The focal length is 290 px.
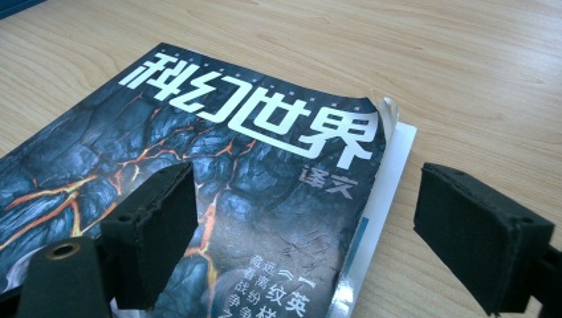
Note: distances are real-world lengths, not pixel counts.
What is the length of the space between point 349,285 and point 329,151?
0.07 m

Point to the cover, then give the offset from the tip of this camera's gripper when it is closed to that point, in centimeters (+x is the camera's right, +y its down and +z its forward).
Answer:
(219, 172), offset (-4.0, -0.1, 3.6)

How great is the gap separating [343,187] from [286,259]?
4.4 centimetres

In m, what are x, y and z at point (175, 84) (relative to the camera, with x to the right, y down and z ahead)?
(-0.069, -0.050, 0.190)

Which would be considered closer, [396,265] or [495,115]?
[396,265]

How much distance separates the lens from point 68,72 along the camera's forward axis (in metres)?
0.24

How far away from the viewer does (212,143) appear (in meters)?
0.16

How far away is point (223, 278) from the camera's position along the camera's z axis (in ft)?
0.38

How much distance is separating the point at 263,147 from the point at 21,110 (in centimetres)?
19.2

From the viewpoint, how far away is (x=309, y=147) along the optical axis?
6.13 inches

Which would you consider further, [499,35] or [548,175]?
[499,35]

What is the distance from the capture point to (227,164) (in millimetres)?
151

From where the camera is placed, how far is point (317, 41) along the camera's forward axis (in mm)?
266

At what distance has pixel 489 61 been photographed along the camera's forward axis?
25.0cm

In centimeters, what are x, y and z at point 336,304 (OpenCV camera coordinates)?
(2.3, 5.9, 11.7)

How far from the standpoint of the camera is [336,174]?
0.14 meters

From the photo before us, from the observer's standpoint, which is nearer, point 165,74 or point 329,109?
point 329,109

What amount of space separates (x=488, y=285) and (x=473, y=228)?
0.52 inches
